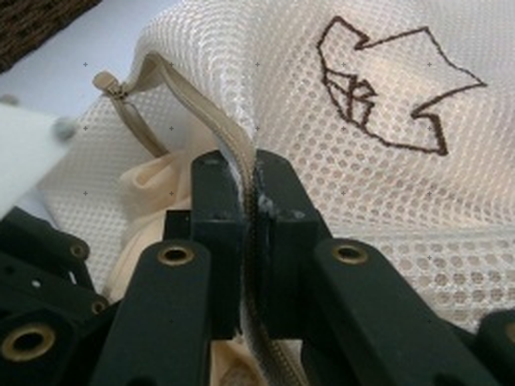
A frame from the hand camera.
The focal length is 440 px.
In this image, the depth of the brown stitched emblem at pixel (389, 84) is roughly 8.2 inches.
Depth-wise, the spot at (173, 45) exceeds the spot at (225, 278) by 1.8 inches.
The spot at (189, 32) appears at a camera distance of 5.0 inches.
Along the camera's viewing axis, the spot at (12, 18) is 11.0 inches out.
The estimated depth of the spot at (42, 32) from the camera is 11.9 inches.
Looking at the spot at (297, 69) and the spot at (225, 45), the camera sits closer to the spot at (225, 45).
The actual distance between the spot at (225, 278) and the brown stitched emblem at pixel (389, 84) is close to 6.2 inches.
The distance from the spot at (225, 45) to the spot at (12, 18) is 9.2 inches.
